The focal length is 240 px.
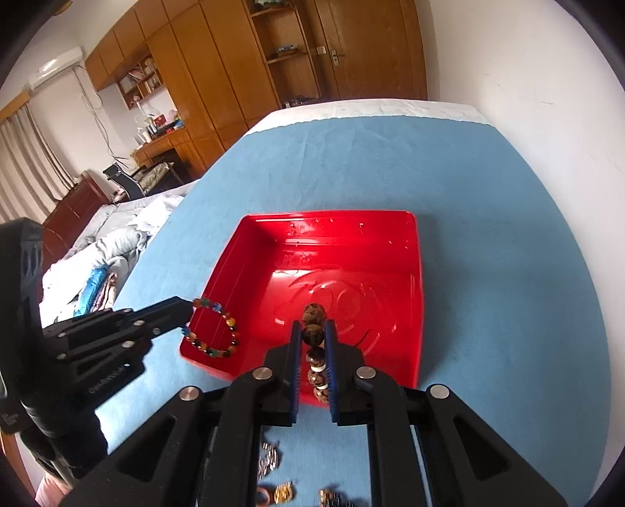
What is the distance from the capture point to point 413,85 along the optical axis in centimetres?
172.7

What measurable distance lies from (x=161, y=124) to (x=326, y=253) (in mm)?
3511

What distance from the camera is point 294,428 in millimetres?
215

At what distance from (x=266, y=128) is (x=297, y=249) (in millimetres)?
717

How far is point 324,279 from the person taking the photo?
12.92 inches

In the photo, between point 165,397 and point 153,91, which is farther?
point 153,91

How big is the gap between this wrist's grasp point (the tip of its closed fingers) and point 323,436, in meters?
0.159

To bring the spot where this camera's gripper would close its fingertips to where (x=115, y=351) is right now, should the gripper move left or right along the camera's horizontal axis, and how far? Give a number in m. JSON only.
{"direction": "left", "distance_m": 0.102}

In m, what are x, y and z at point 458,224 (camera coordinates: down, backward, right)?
(-0.068, -0.334, 0.235)

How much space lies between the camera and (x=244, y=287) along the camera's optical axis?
34.5cm

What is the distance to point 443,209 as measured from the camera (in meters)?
0.359

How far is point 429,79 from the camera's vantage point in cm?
151.3

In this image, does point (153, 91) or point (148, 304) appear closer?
point (148, 304)

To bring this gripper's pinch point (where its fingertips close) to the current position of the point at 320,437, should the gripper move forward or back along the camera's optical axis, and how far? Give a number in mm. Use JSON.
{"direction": "forward", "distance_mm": 75}

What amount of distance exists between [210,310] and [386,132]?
639mm

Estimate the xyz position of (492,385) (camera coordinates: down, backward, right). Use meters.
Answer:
(0.132, -0.185, 0.199)

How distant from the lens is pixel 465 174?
41.0cm

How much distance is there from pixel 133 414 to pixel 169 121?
346.4 centimetres

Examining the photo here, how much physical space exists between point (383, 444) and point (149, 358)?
0.400 m

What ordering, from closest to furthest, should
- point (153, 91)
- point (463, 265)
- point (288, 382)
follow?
1. point (288, 382)
2. point (463, 265)
3. point (153, 91)

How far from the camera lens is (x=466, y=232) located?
31.9cm

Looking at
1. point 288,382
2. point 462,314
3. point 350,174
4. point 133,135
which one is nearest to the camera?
point 288,382

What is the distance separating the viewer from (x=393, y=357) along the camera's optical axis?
0.790 ft

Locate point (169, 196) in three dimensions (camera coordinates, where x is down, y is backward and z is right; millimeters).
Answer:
(-440, -1272, -897)

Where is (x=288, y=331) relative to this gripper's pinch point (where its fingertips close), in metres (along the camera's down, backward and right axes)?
(0.044, -0.161, -0.031)

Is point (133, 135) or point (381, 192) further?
point (133, 135)
